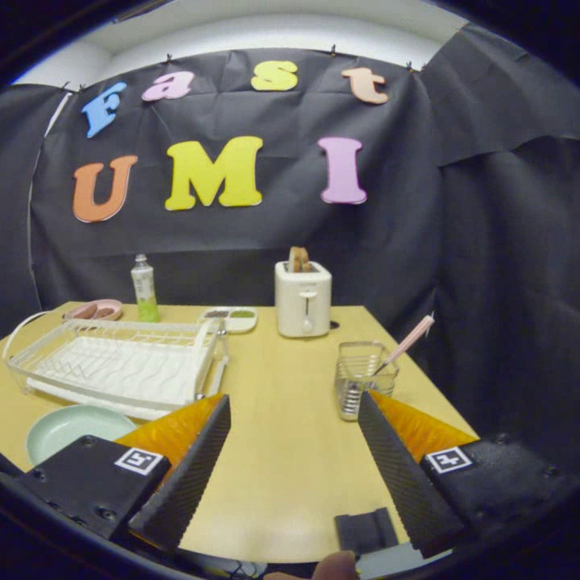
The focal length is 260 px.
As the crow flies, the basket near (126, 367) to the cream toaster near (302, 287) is 0.424 m.
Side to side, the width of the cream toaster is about 0.127 m.
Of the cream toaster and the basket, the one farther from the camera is the cream toaster.
